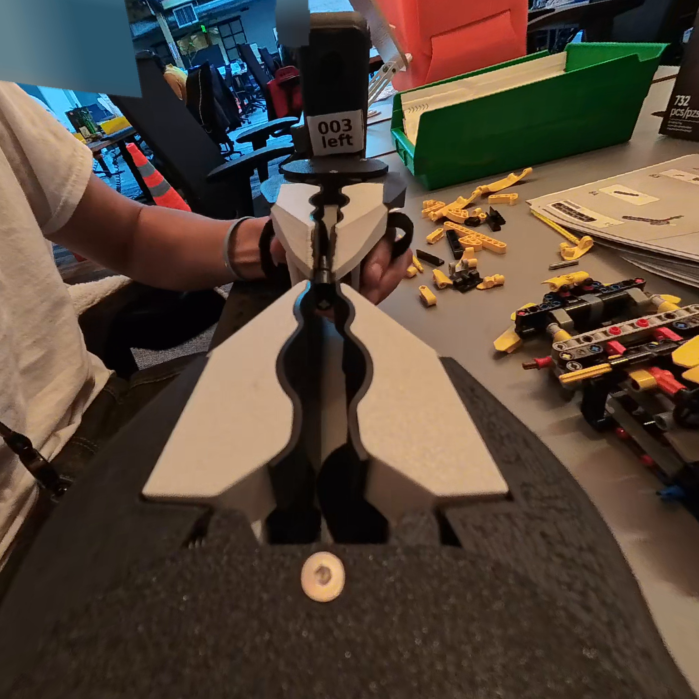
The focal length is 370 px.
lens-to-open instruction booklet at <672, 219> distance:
324mm
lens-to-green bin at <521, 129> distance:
455mm
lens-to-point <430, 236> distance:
397mm
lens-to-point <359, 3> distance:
810mm
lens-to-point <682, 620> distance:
150mm
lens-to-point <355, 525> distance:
196mm
